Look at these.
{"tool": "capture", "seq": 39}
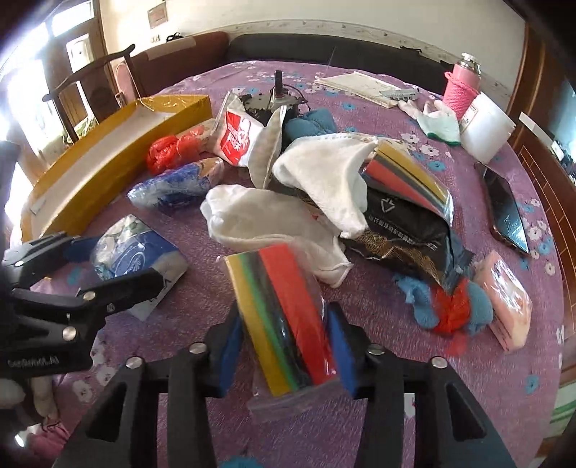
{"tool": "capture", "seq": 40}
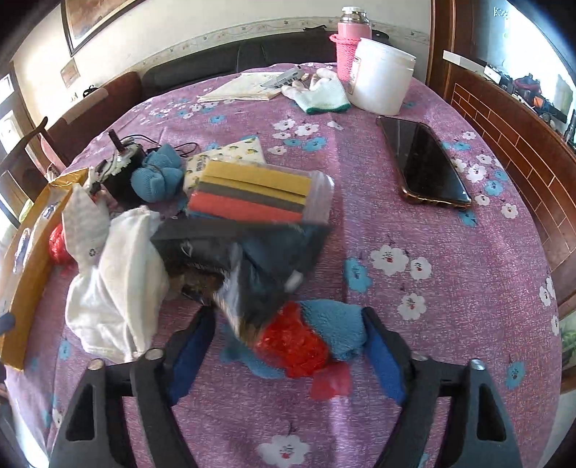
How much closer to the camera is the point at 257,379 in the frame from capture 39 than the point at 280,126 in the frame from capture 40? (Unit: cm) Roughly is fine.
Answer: 15 cm
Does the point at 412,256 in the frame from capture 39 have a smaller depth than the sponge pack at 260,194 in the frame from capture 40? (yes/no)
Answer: yes
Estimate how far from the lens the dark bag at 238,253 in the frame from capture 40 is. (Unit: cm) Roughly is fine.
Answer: roughly 10 cm
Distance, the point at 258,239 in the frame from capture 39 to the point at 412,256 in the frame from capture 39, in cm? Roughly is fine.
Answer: roughly 9 cm
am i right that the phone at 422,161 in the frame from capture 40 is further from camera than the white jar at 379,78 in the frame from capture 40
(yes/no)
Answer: no
